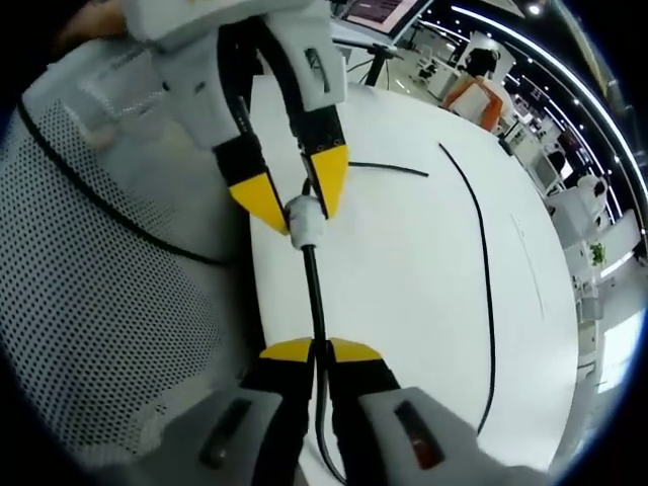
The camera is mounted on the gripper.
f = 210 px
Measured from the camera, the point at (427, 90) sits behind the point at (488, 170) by 276.4 cm.
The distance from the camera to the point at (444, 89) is 281.9 cm.
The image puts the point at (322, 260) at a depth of 21.3 cm.
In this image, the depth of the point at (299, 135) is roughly 9.3 cm.
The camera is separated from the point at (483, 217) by 32.9 cm.
